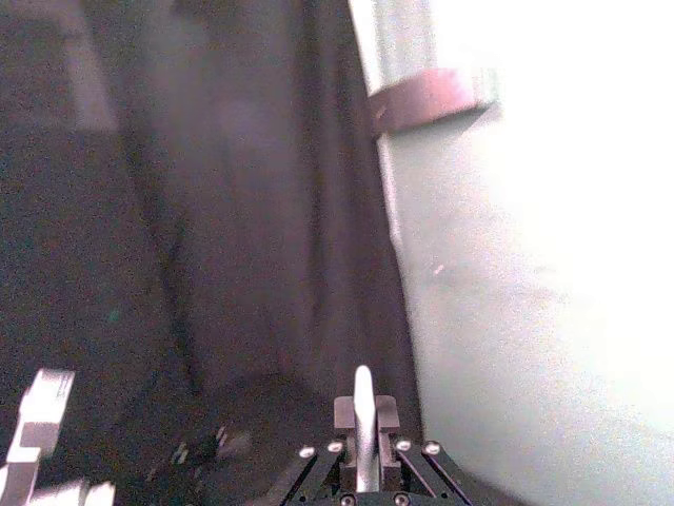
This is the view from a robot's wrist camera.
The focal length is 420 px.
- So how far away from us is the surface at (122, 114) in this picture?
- Approximately 0.717 m.
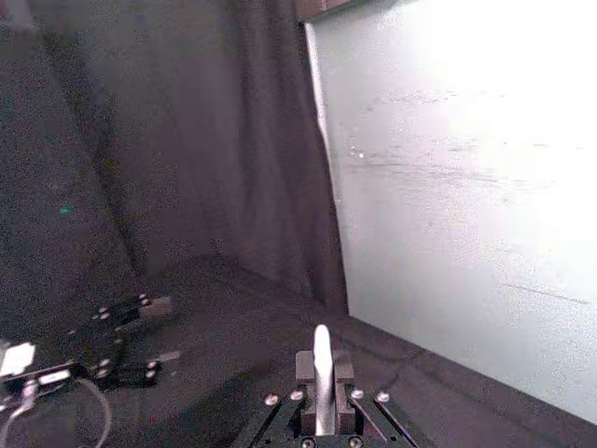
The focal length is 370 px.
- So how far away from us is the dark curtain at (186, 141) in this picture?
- Approximately 0.791 m.
